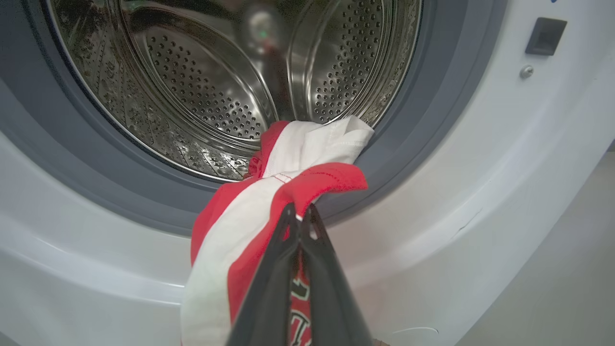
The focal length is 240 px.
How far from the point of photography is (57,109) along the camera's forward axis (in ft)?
0.543

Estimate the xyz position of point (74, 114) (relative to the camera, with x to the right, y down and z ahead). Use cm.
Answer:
(-18.8, -4.7, 18.3)

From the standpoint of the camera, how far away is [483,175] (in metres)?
0.187

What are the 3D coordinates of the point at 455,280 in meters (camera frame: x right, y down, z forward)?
(0.155, 0.113, 0.237)

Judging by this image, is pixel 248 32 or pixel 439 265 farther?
pixel 248 32

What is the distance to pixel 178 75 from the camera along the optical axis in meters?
0.465

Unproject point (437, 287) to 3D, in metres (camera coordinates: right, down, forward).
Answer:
(0.138, 0.121, 0.240)

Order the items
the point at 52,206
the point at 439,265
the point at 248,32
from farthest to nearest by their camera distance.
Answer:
the point at 248,32
the point at 439,265
the point at 52,206

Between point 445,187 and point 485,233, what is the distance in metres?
0.062

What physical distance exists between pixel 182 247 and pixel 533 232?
0.327 m

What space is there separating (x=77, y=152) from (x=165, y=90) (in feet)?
1.202

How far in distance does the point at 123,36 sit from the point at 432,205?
1.769 ft

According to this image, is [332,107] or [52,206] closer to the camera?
[52,206]

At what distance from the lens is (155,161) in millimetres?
239

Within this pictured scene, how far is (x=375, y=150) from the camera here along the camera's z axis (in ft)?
0.641

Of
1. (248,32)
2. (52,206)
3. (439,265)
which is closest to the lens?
(52,206)

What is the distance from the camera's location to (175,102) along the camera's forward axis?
1.596 ft

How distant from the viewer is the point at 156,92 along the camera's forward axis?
1.519 ft

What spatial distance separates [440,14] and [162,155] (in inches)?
10.82

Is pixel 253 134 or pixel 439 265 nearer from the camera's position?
pixel 439 265

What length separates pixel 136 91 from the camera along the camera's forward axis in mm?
405

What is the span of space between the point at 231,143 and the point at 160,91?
17.1 cm

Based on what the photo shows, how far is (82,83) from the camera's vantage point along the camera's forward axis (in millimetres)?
203
